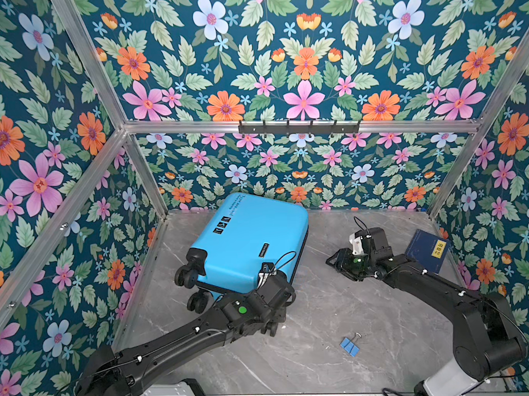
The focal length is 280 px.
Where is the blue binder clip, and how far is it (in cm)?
(350, 346), 84.7 cm
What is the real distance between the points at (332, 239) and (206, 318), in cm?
71.8
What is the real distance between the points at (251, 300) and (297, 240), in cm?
32.5
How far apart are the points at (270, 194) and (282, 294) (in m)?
0.673
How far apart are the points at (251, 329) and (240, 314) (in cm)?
3.7
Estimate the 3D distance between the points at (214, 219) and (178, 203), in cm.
40.5
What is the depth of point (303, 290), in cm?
98.8
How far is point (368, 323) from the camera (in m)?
0.914
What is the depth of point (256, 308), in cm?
59.1
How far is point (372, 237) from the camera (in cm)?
71.3
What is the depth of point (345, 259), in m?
0.808
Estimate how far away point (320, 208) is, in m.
1.254
